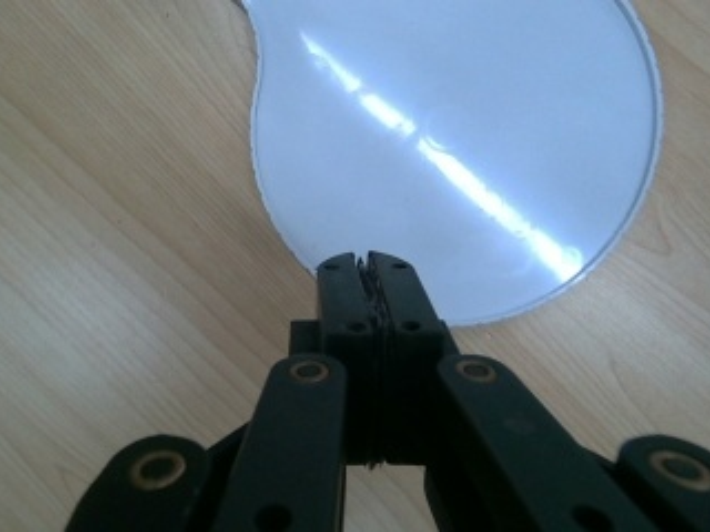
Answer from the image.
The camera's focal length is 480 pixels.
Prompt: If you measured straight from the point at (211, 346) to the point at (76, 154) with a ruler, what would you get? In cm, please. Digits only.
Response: 11.6

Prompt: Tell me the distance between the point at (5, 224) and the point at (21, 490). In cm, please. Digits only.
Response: 14.3

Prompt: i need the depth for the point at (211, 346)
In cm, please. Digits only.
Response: 23.2

